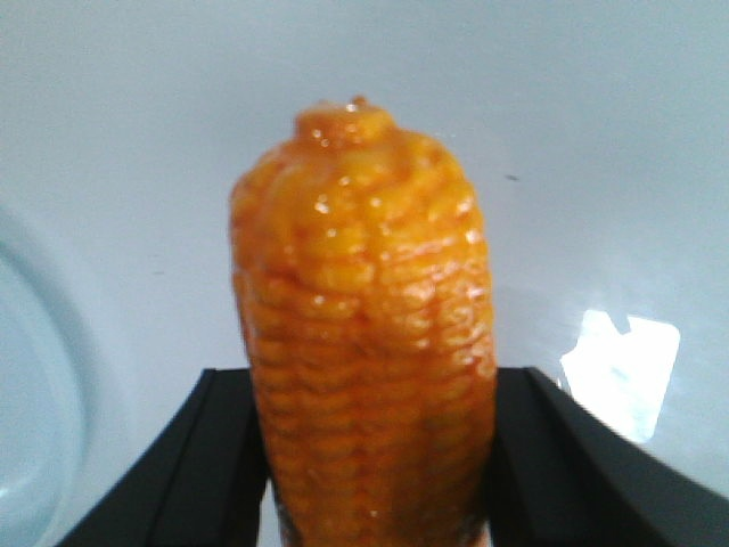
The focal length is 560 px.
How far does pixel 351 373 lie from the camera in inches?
3.29

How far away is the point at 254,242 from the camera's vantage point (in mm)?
85

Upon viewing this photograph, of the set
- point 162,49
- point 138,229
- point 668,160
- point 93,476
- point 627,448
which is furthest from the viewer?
point 93,476

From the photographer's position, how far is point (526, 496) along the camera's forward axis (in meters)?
0.08

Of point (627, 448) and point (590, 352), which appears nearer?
point (627, 448)

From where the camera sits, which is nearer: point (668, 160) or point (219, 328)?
point (668, 160)

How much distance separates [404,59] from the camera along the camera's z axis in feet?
0.58

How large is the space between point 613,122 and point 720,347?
77 mm

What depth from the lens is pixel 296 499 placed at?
3.64 inches

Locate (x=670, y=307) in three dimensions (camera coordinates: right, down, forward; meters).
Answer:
(0.096, 0.015, 0.176)

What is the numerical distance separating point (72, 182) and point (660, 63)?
0.680 ft

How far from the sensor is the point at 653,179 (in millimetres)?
168

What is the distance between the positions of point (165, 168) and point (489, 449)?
0.16 meters

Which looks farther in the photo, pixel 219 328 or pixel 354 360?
pixel 219 328

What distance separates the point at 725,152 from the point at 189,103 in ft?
0.56

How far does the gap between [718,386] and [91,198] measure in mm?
230

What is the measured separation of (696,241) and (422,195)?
12.5cm

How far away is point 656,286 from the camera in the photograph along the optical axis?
17.6cm

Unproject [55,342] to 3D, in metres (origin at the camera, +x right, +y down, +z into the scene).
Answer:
(-0.129, 0.035, 0.240)

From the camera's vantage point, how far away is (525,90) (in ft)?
0.56

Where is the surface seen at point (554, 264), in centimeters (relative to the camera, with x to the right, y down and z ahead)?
(6.2, 0.1, 18.2)

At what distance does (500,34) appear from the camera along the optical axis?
169 millimetres

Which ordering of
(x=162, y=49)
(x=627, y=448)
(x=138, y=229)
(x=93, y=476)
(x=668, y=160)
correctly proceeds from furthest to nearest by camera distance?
1. (x=93, y=476)
2. (x=138, y=229)
3. (x=162, y=49)
4. (x=668, y=160)
5. (x=627, y=448)
